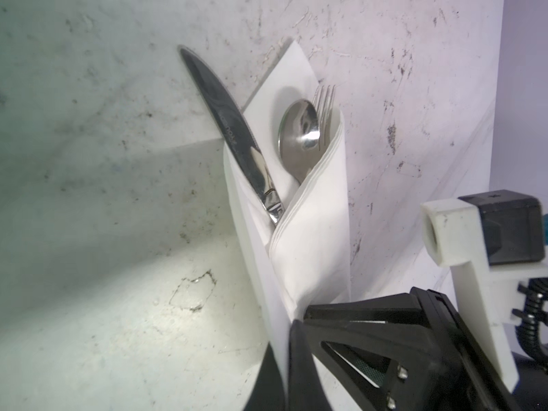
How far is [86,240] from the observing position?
0.350 feet

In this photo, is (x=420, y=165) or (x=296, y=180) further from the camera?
(x=420, y=165)

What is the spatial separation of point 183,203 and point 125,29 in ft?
0.248

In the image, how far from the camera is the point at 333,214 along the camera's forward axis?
0.171 metres

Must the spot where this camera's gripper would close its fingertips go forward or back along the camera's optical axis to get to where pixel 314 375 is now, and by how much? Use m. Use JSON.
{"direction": "back", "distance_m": 0.028}

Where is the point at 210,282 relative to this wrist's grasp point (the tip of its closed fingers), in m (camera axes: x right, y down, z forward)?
(-0.043, -0.008, 0.045)

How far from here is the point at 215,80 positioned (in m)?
0.124

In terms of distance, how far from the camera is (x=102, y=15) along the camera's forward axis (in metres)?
0.100

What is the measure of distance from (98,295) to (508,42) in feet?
2.190

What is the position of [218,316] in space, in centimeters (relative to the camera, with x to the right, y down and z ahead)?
(-3.3, 6.4, 14.5)

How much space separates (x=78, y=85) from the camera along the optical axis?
0.099 m

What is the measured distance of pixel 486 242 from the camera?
108mm

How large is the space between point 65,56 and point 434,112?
33.0 cm

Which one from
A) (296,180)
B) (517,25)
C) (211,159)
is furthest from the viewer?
(517,25)

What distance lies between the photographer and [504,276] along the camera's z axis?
4.18 inches

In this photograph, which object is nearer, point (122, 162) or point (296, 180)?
point (122, 162)

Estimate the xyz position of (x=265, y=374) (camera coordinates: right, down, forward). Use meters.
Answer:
(-0.002, 0.046, 0.068)

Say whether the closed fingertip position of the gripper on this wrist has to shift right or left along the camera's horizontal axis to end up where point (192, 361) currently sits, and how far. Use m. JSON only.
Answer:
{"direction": "left", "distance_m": 0.053}

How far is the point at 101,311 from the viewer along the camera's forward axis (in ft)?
0.371

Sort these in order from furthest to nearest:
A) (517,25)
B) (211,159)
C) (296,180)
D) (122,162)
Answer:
(517,25) → (296,180) → (211,159) → (122,162)

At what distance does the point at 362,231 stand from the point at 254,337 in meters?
0.127

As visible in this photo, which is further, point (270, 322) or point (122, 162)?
point (122, 162)

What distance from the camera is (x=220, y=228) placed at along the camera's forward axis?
139 millimetres

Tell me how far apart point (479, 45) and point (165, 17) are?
43.5cm

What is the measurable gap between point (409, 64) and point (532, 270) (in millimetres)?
207

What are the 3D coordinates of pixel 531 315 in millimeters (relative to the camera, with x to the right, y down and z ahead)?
(140, 56, 116)

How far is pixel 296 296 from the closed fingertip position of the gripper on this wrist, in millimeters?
73
